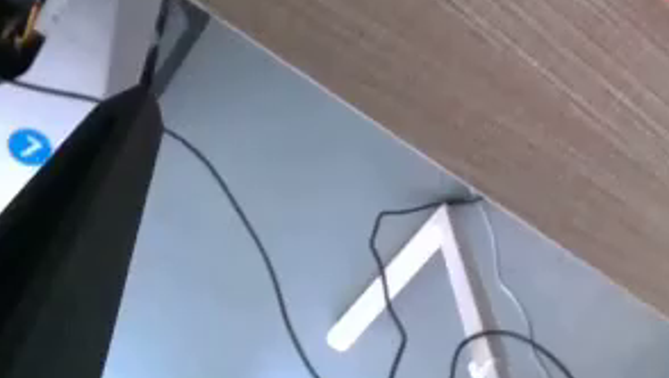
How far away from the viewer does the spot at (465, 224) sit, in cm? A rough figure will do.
123 centimeters
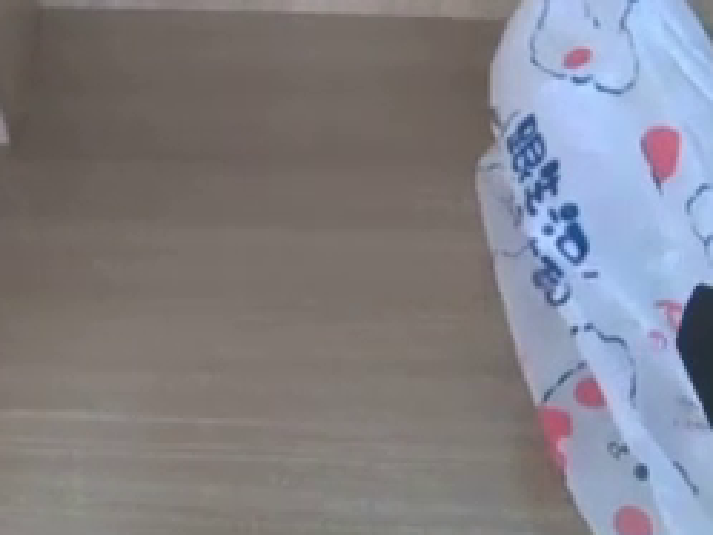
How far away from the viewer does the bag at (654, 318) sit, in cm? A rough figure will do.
44 centimeters
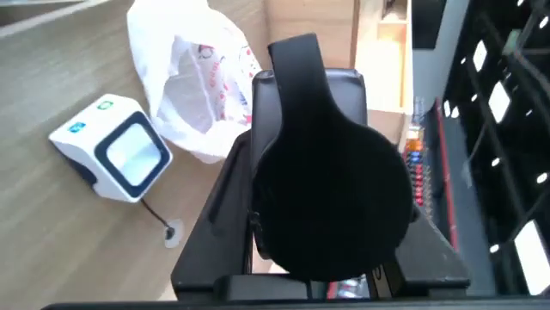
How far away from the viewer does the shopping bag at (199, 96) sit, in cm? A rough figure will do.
58 centimeters
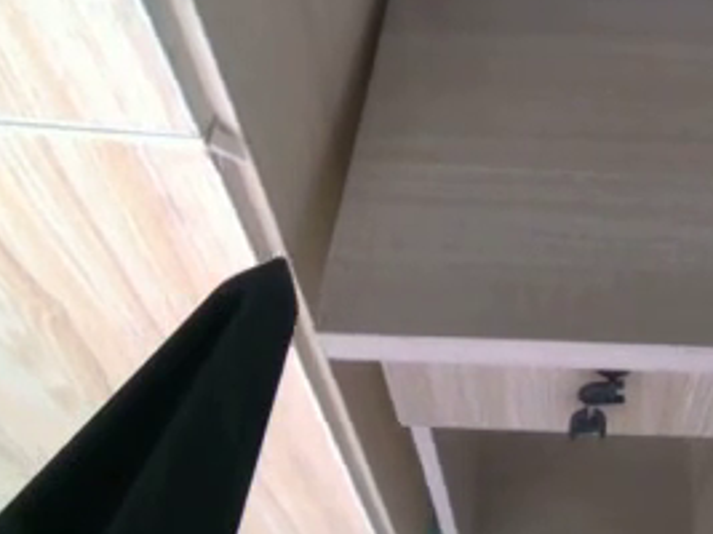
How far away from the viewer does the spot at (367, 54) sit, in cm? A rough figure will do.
68 centimeters
